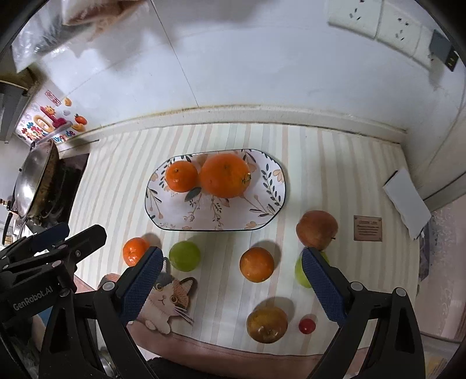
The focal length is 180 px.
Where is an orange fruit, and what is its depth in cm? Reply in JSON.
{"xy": [224, 175], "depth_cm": 27.1}
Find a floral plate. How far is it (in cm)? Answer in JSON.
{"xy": [194, 209], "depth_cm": 33.9}
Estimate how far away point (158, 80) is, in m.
0.307
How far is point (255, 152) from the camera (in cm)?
33.8
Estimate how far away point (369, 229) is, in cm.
27.2
